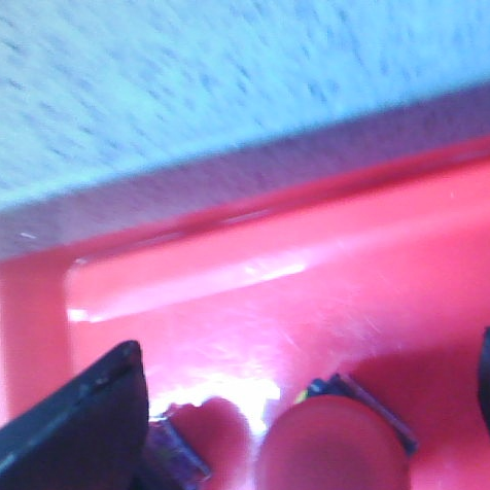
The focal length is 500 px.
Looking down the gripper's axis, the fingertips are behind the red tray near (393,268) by 0.084 m.
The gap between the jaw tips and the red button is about 0.016 m.
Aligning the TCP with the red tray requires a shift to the right.
